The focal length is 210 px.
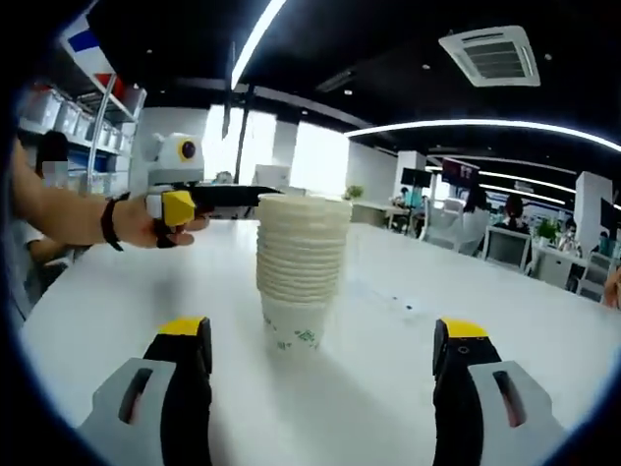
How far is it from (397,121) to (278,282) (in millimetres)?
5151

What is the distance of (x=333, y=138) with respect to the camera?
18.449 ft

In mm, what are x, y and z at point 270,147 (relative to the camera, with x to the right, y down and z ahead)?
(-1003, -2103, 4812)

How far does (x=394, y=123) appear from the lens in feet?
13.79

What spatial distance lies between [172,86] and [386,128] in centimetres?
478.9

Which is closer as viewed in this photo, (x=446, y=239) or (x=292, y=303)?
(x=292, y=303)

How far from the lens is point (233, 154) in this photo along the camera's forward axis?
14.771 ft

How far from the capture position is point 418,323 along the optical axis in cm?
24.6

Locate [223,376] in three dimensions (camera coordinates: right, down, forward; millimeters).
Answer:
(-78, 126, 140)

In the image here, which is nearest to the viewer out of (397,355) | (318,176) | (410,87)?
(397,355)

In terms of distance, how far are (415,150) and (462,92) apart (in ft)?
12.34

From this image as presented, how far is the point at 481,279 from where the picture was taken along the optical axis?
41.5 centimetres

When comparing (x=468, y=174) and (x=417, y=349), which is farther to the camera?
(x=468, y=174)

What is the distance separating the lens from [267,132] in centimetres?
466.0

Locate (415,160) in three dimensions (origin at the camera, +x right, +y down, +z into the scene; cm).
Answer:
(319.6, -221.0, 553.7)

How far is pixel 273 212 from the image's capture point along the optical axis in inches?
5.32

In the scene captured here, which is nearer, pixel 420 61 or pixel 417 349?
pixel 417 349

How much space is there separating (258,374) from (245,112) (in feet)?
3.59

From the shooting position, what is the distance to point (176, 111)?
355.0 centimetres

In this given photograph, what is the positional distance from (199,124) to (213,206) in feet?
16.92

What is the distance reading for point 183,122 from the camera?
3.73 m

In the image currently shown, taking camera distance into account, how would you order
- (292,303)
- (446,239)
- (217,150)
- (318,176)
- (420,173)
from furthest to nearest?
(318,176), (217,150), (420,173), (446,239), (292,303)

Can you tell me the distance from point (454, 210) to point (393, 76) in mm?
2276
